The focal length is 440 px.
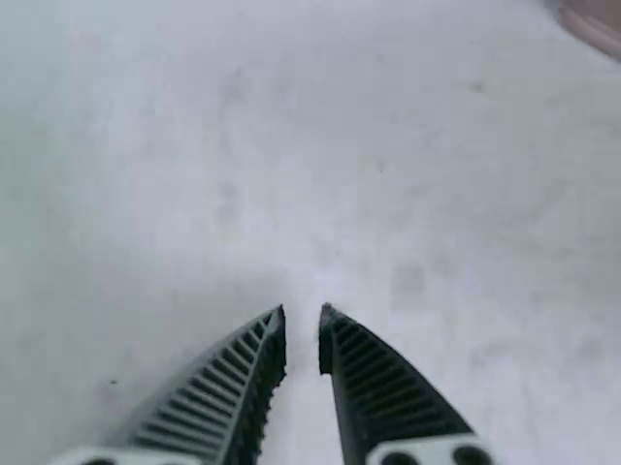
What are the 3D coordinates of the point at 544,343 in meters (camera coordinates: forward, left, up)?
(0.142, -0.075, -0.036)

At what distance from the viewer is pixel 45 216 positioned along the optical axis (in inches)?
5.70

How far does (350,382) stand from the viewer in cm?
9.8

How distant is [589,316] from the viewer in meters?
0.145

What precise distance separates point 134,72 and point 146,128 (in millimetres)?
22

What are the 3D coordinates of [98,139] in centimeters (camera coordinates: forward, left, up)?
(15.2, 7.3, 3.3)

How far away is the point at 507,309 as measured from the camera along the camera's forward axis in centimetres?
14.5

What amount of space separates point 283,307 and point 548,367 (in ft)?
0.284

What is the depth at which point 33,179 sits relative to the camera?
0.148 meters

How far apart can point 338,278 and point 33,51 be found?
0.136m

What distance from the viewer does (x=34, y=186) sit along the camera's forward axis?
0.482 ft

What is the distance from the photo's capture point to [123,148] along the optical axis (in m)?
0.151

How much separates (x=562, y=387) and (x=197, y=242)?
12.6cm

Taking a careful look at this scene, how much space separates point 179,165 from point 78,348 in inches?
2.61

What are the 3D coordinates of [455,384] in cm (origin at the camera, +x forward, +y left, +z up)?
(13.8, -4.5, -4.7)

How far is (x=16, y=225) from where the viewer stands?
0.471 ft

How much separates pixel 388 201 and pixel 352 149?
0.074 ft

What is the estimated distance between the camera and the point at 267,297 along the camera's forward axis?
0.142m
